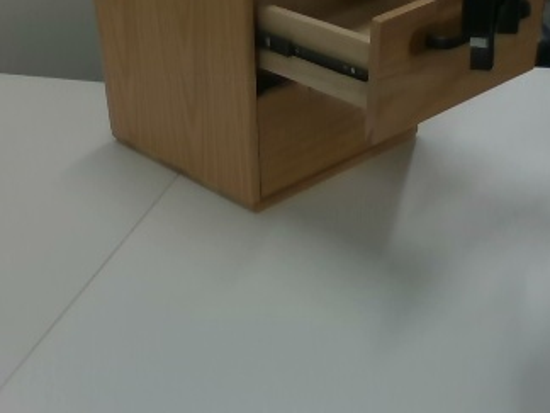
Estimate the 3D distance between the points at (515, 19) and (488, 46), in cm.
9.3
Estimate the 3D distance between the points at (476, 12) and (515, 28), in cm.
10.2
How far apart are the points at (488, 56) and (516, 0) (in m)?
0.095
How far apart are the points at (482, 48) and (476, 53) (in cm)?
0.9
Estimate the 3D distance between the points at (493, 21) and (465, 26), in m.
0.029
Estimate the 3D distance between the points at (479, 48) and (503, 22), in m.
0.101
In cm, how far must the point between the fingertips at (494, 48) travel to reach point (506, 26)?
4.4
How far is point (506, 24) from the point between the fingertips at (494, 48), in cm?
4.4
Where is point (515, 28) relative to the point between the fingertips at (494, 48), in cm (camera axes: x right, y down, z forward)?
2.7, -2.7, 2.2
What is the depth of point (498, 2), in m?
0.983
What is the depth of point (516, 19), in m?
1.070
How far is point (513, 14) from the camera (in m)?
1.068
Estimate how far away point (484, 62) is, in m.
1.007
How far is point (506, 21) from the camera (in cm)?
107.6
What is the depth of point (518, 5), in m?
1.061
